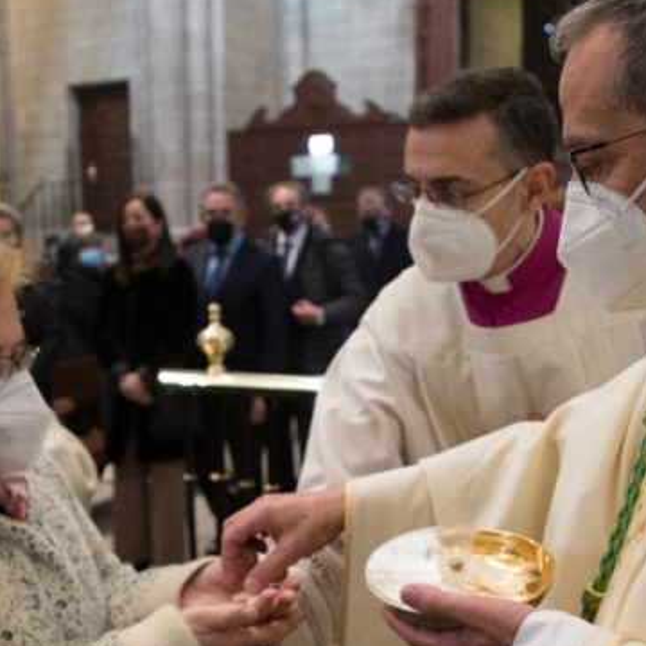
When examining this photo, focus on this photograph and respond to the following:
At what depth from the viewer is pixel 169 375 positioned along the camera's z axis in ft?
8.25

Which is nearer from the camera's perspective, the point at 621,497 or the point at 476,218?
the point at 621,497

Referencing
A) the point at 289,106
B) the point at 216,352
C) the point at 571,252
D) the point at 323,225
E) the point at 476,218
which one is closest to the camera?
the point at 571,252

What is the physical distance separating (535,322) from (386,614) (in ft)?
3.50

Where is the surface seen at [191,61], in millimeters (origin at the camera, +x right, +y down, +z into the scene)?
(-1416, -2785, 11384)

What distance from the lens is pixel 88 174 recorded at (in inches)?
487

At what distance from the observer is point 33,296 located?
3521mm

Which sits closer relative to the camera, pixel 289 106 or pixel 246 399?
pixel 246 399

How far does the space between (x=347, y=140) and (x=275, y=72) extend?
2.05m

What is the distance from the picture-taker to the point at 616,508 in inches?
58.6

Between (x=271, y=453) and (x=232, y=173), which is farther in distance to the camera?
(x=232, y=173)

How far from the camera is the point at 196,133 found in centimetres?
1142

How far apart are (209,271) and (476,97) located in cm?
305

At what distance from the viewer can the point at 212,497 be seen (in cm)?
390

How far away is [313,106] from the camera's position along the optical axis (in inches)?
439

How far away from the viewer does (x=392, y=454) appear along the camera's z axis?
2.21 m

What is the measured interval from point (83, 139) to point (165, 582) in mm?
11197

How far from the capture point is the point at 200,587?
1831mm

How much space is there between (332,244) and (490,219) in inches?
135

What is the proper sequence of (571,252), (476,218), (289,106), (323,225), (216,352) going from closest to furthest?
1. (571,252)
2. (476,218)
3. (216,352)
4. (323,225)
5. (289,106)

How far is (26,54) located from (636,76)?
1235 cm

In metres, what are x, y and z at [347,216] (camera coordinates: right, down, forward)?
(0.25, -1.10, 10.92)

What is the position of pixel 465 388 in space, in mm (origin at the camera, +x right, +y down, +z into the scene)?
(312, 144, 2283)
